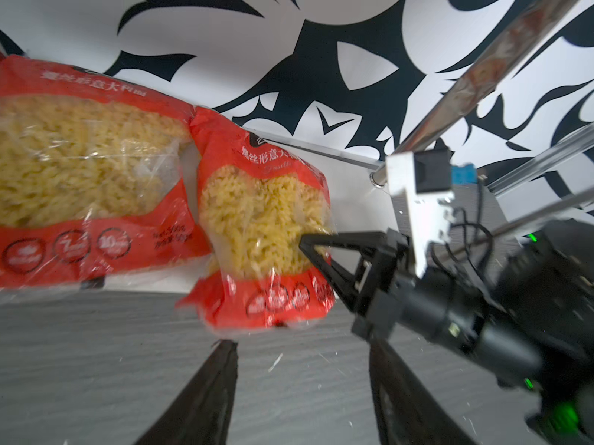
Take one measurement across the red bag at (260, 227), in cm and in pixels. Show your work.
Actual size ≈ 17.3 cm
Endpoints: (254, 327), (266, 143)
Size in the image = √((266 − 254)² + (327 − 143)²) = 184 px
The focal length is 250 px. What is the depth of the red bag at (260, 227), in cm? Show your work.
Distance from the camera = focal length × actual size / size in the image = 250 × 17.3 / 184 = 23.5 cm
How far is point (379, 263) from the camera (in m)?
0.201
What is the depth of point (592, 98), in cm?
51.8
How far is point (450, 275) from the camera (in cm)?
19.9
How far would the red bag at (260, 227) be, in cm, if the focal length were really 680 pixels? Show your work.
Distance from the camera = focal length × actual size / size in the image = 680 × 17.3 / 184 = 63.9 cm
